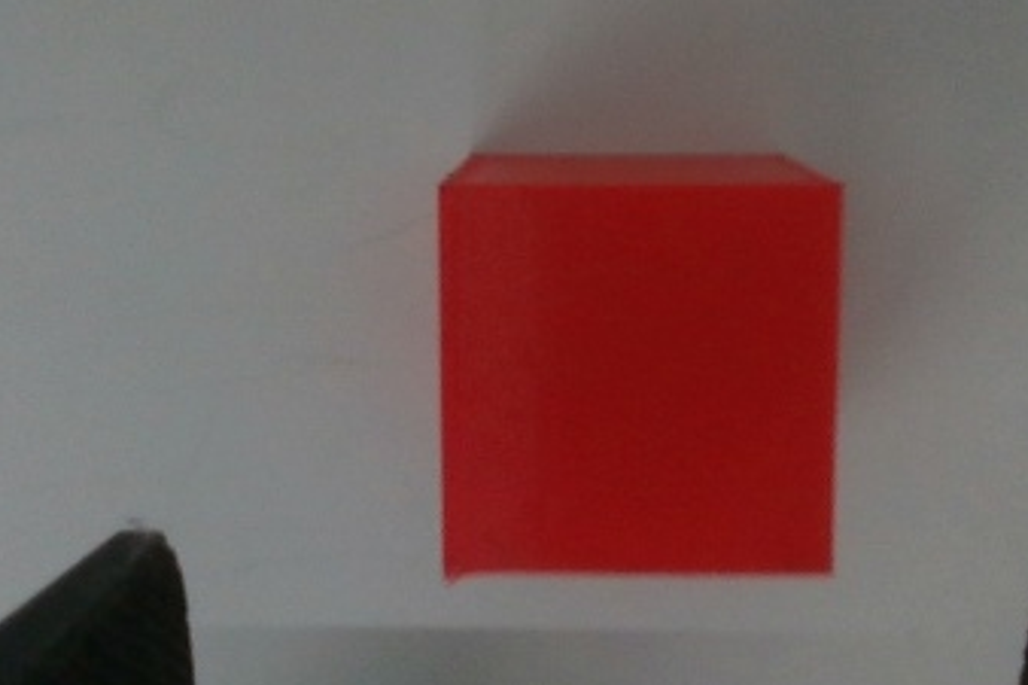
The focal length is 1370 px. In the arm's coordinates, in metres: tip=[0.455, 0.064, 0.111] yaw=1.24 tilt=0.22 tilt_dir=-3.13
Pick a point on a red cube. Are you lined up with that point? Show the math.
Red cube: at (637, 266)
Spot straight below the gripper: (612, 466)
Error right in the image ≈ 0.002 m
Error up in the image ≈ 0.026 m
Image right, in the arm's axes = (cos(yaw), sin(yaw)) = (cos(1.24), sin(1.24)) = (0.325, 0.946)
Image up, in the arm's axes = (-sin(yaw), cos(yaw)) = (-0.946, 0.325)
Move = error right × image right + error up × image up = 0.002 × (0.325, 0.946) + 0.026 × (-0.946, 0.325) = (-0.024, 0.010) m
Goal = tip + move = (0.455, 0.064) + (-0.024, 0.010) = (0.431, 0.074) m
Distance to move = √((-0.024)² + 0.010²) = 0.026 m
Lined up (within 0.02 m)? 0.026 ≥ 0.02, so no
